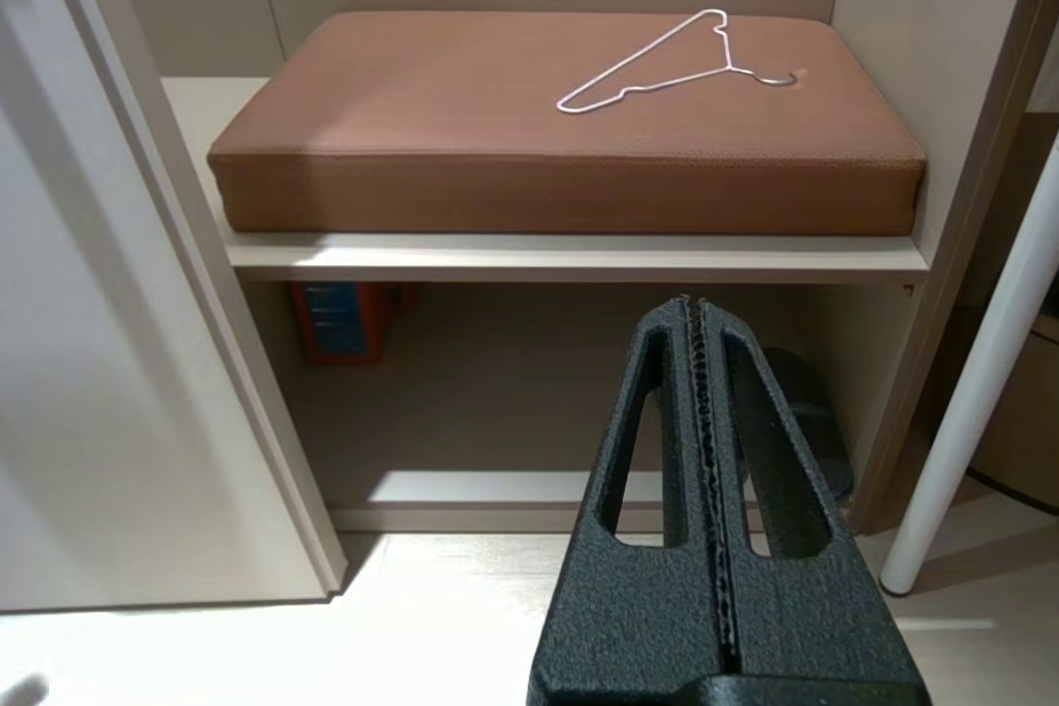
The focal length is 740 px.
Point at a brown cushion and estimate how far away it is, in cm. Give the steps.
Location: (404, 135)
Edges: (233, 120), (902, 124)
Apparent span = √((902 - 233)² + (124 - 120)²) = 669 px
Real span ≈ 65.6 cm
Depth = focal length × real span / apparent span = 740 × 65.6 / 669 = 72.6 cm
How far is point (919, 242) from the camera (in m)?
0.711
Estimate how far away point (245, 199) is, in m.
0.702
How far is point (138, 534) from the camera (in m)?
0.785
